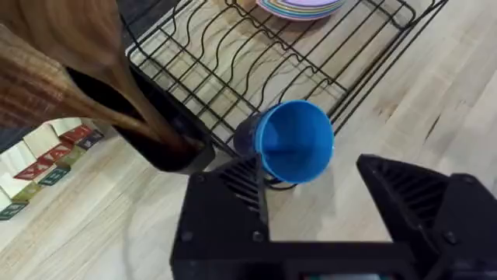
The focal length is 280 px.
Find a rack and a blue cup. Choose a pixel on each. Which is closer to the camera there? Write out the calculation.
Rack: pixel (237, 59), depth ≈ 42.2 cm
Blue cup: pixel (287, 133), depth ≈ 34.0 cm
Depths: 34.0 < 42.2
Closer to the camera: blue cup
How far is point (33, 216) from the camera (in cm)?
34.8
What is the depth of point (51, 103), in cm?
21.6
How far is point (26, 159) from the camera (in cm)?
30.9
